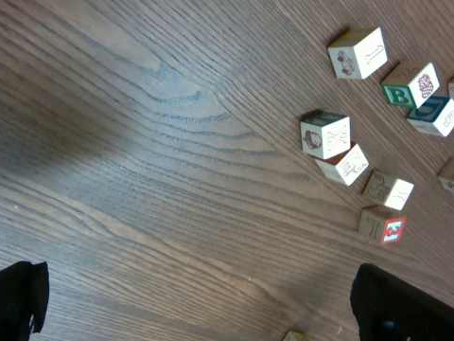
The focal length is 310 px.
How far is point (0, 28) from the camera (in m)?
0.18
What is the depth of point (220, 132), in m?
0.26
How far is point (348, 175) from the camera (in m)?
0.28
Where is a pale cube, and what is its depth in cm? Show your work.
Position in the image: (356, 51)
Edge pixels: (352, 30), (363, 78)
Size in pixels = √((363 - 352)² + (78 - 30)²) = 49 px
Actual size ≈ 4.2 cm
Distance = focal length · actual size / size in pixels = 310 · 4.2 / 49 = 26.6 cm
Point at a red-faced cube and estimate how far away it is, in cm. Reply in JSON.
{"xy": [381, 221], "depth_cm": 32.9}
